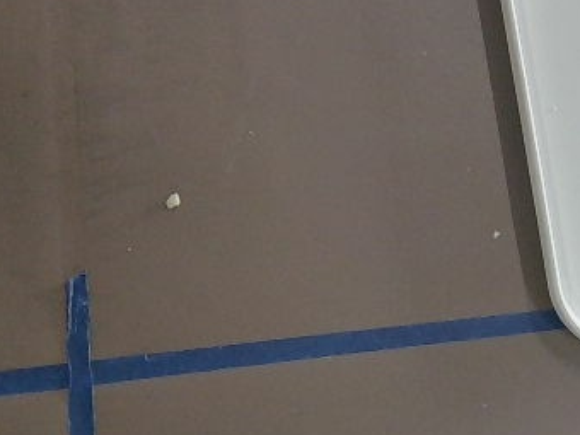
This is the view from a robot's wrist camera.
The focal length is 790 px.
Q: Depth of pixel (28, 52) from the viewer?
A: 0.340 metres
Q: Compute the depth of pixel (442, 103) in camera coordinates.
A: 0.368 metres
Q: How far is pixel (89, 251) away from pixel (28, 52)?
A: 0.087 metres
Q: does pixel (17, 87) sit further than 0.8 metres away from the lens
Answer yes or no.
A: no
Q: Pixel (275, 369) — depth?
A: 0.335 metres
